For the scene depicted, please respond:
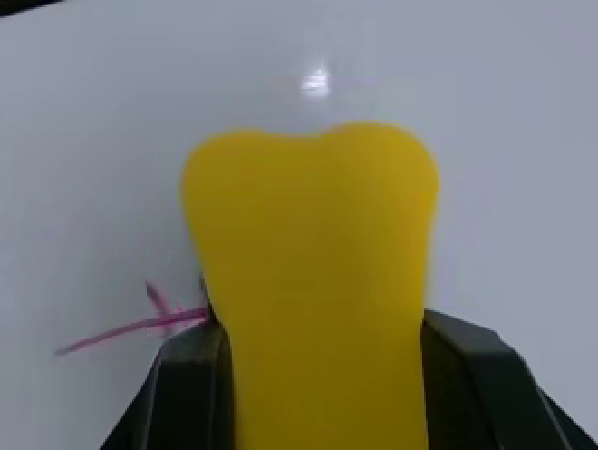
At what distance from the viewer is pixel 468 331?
0.091m

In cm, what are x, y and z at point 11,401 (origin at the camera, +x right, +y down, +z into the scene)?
(-5.0, 3.0, 11.8)

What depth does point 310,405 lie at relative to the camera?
0.296 feet

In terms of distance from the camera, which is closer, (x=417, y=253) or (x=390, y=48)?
(x=417, y=253)

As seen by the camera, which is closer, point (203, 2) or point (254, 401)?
point (254, 401)

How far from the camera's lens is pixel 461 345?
83 millimetres

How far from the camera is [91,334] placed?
0.401 ft

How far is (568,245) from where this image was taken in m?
0.122

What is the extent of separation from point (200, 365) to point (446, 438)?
30mm

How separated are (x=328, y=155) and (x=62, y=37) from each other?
0.073m

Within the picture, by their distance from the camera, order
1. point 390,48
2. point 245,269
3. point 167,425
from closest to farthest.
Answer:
point 167,425 < point 245,269 < point 390,48

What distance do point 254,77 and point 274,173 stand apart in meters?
0.044

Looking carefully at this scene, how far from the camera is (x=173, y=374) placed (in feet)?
0.259

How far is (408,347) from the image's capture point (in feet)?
0.308

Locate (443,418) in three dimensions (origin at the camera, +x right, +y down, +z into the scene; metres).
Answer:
(0.017, 0.023, 0.084)

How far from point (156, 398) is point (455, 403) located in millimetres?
33

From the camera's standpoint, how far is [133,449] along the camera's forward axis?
6.9 cm
